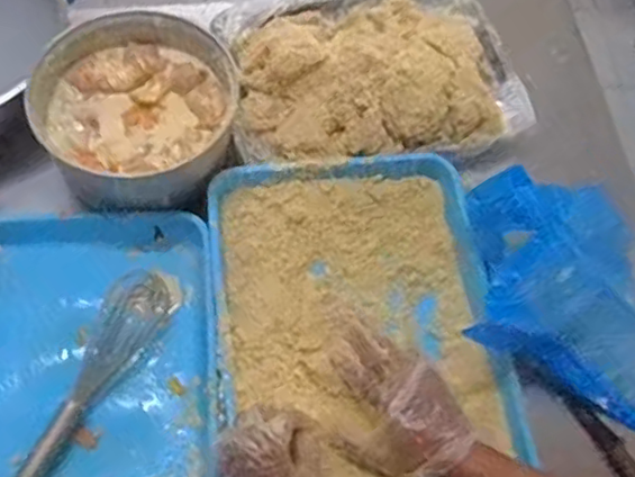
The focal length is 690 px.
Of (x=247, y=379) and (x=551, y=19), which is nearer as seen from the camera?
(x=247, y=379)

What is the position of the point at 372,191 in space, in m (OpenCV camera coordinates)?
(0.064, -0.056, 0.850)

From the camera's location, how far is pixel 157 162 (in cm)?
76.8

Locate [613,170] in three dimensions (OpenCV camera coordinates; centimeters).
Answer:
(38.0, -8.7, 94.2)

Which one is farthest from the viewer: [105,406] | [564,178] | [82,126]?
[564,178]

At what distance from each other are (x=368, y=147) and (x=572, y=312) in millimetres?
294

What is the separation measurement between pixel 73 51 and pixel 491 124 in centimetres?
52.0

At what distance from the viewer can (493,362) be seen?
0.757 m

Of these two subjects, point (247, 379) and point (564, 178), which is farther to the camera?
point (564, 178)

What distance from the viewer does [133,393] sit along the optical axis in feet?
2.382

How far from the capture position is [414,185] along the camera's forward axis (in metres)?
0.858

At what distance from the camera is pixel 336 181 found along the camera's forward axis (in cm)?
84.4

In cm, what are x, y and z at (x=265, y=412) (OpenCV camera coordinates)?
(-5.1, 16.7, 65.9)

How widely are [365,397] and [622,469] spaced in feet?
0.923

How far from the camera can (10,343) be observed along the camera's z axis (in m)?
0.757

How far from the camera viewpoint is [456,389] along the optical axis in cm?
74.3

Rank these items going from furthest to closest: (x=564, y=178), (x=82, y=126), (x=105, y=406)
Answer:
(x=564, y=178) > (x=82, y=126) > (x=105, y=406)

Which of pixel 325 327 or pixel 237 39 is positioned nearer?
pixel 325 327

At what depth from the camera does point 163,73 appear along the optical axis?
0.830 metres

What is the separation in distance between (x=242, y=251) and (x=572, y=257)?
1.165 ft

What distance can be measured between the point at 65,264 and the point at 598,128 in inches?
28.05

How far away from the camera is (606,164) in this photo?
936 millimetres

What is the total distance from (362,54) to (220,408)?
44.6cm
